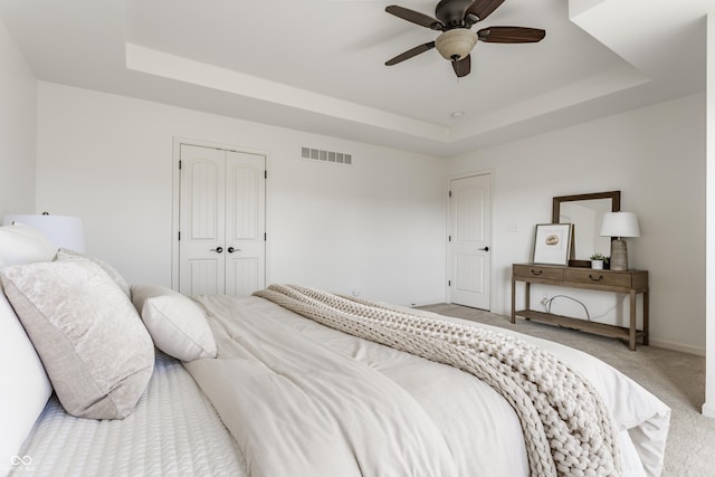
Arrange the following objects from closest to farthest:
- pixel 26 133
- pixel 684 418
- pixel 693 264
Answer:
pixel 684 418
pixel 26 133
pixel 693 264

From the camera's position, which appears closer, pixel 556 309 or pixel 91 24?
pixel 91 24

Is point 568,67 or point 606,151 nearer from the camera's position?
point 568,67

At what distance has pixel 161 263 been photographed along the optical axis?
11.9 feet

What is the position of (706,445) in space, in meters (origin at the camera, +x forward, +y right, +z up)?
(1.84, 1.78, -1.06)

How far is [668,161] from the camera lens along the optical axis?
11.5 feet

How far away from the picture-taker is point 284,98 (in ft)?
11.8

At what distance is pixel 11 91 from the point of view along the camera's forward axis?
8.01 feet

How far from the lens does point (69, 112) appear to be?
322cm

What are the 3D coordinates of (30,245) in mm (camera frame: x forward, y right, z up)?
(1211, -1097, -23)

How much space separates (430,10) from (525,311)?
11.5 feet

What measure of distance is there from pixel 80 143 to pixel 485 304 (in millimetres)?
5076

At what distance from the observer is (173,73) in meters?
3.06

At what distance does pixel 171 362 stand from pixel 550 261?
14.0ft

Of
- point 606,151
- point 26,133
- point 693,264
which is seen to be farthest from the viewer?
point 606,151

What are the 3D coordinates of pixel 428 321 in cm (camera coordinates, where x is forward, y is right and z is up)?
(149, 29, -34)

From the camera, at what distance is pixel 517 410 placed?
3.34ft

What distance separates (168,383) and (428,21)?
2.35 metres

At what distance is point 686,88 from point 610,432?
3590mm

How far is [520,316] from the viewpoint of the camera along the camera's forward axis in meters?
4.59

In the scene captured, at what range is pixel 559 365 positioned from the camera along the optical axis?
1105mm

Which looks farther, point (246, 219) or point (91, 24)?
point (246, 219)

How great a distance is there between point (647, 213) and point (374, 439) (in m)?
4.12
